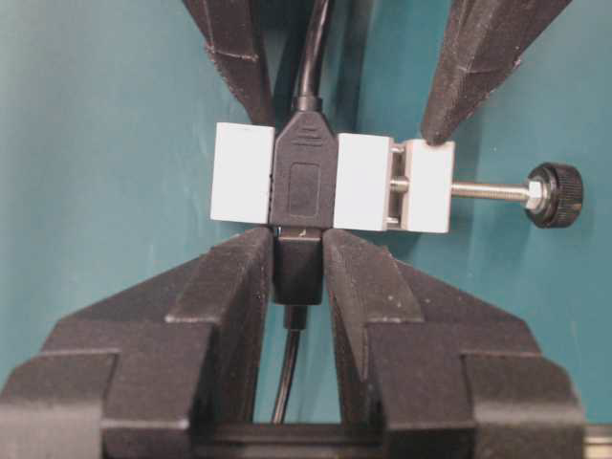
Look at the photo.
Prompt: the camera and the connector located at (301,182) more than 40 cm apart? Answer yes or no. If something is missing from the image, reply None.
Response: no

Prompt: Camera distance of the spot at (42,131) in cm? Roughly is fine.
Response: 17 cm

